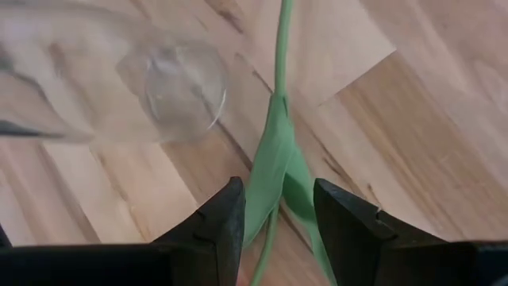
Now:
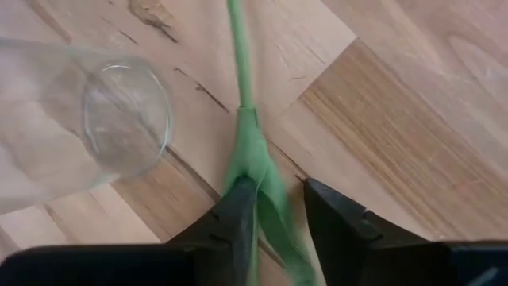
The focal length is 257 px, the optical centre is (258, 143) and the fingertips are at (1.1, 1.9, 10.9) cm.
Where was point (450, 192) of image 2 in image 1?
[454, 191]
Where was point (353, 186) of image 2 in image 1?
[371, 175]
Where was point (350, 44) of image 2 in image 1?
[388, 55]
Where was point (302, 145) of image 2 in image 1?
[333, 134]
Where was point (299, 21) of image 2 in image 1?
[347, 28]
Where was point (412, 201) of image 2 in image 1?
[420, 194]
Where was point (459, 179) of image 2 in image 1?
[464, 180]
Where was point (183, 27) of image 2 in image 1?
[249, 21]
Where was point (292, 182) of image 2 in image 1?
[319, 166]
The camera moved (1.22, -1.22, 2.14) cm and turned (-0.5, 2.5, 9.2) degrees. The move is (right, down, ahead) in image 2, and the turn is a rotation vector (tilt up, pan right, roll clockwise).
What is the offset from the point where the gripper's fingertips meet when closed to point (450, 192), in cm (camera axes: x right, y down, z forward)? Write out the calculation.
Match in image 1: (454, 191)
Lens distortion: small
With the camera's turn undone = (454, 191) rotated by (0.5, -2.5, -9.2) degrees = (441, 157)
Shift in y = 157 - 192 = -35 px
Pixels from centre = 157 - 143 = 14 px
Depth = (focal length * move down - pixels from centre * move ahead) / shift = (257 * (-1.22) - 14 * 2.14) / (-35) = (-313.54 - 29.96) / (-35) = -343.5 / (-35) = 9.8 cm
Right of the camera = (x - centre x) * depth / focal length = (450 - 258) * 9.8 / 257 = 7.3 cm
Down from the camera = (y - centre y) * depth / focal length = (192 - 143) * 9.8 / 257 = 1.9 cm
Offset = (right, down, depth) - fingertips = (7.3, 1.9, 9.8) - (1.1, 1.9, 10.9) = (6.2, 0.0, -1.1) cm
If I closed now, would that point be between the fingertips? no
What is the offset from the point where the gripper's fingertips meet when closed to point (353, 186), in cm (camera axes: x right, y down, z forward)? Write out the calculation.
Match in image 1: (371, 175)
Lens distortion: small
With the camera's turn undone = (371, 175) rotated by (0.5, -2.5, -9.2) degrees = (361, 155)
Shift in y = 155 - 186 = -31 px
Pixels from centre = 155 - 143 = 12 px
Depth = (focal length * move down - pixels from centre * move ahead) / shift = (257 * (-1.22) - 12 * 2.14) / (-31) = (-313.54 - 25.68) / (-31) = -339.22 / (-31) = 10.9 cm
Right of the camera = (x - centre x) * depth / focal length = (353 - 258) * 10.9 / 257 = 4.0 cm
Down from the camera = (y - centre y) * depth / focal length = (186 - 143) * 10.9 / 257 = 1.8 cm
Offset = (right, down, depth) - fingertips = (4.0, 1.8, 10.9) - (1.1, 1.9, 10.9) = (2.9, -0.1, 0.0) cm
If I closed now, would that point be between the fingertips? maybe
